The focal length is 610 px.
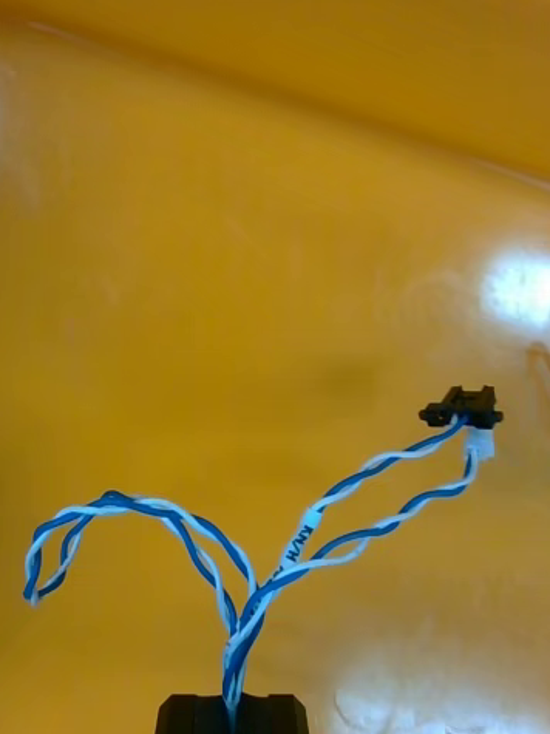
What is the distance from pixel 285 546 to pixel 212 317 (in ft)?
0.199

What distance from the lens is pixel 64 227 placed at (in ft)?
0.434

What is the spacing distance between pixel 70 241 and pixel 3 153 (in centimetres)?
2.2

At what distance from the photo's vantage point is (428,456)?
0.498 feet

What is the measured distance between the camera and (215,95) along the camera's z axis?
13.0cm

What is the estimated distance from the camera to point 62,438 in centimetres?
14.1

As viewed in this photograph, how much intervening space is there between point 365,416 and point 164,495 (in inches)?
2.06

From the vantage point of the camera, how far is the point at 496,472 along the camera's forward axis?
15.4 cm

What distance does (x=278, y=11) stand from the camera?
0.421ft

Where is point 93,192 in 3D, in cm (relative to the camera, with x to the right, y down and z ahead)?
(-3.9, -3.7, 13.1)

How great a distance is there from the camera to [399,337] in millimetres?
145

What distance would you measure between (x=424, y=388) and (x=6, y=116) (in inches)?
4.31

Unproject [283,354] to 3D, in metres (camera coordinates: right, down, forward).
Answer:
(0.002, -0.003, 0.143)

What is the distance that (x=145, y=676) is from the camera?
0.157 metres

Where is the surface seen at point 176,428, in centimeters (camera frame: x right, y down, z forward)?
(-2.3, 1.5, 14.3)

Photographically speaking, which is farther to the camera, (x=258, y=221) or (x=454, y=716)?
(x=454, y=716)

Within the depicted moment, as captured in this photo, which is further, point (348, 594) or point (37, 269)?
point (348, 594)

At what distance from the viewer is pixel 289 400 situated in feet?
0.476

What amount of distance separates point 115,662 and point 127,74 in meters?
0.142

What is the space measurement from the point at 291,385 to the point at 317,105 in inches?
2.37

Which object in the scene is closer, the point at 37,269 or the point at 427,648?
the point at 37,269
